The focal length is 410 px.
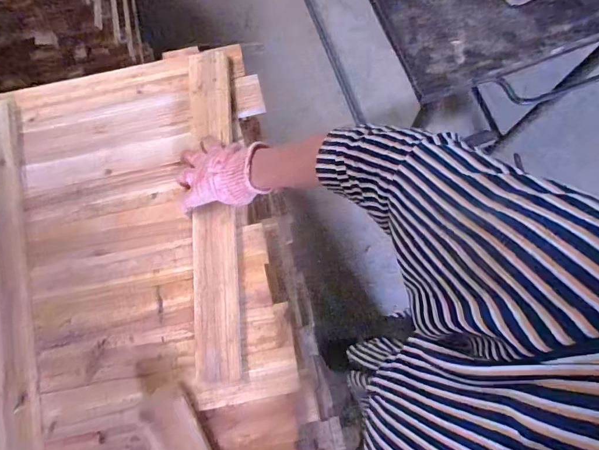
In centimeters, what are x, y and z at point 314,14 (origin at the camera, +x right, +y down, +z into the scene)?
(5.0, -72.2, 141.2)

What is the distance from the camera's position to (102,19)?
3.883 ft

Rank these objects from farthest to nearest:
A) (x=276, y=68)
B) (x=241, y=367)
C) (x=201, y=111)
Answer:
1. (x=276, y=68)
2. (x=201, y=111)
3. (x=241, y=367)

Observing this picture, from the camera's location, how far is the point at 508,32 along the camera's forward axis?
2.227ft

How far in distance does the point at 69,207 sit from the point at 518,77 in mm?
1464

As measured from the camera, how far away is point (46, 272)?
24.35 inches

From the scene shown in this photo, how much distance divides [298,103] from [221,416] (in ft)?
3.774

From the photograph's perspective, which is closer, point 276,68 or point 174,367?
point 174,367

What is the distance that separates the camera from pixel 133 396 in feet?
1.914

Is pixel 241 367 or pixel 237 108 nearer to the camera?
pixel 241 367

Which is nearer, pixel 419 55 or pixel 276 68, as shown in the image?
pixel 419 55

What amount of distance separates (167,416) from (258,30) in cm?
157.0

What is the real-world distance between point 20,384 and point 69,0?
0.991 meters

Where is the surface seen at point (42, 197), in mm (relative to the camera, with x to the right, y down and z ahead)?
(-398, -42, 643)

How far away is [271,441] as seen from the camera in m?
0.569

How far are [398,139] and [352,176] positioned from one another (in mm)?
56

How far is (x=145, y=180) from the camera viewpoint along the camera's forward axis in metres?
0.642

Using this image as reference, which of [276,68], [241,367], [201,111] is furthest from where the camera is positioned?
[276,68]

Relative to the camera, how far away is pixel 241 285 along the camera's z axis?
1.995 feet

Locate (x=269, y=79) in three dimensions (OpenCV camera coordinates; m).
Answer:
(-0.116, -0.558, 1.586)

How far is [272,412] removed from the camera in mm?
574

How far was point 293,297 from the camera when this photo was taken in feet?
2.911

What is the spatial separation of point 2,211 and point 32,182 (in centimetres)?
6.0
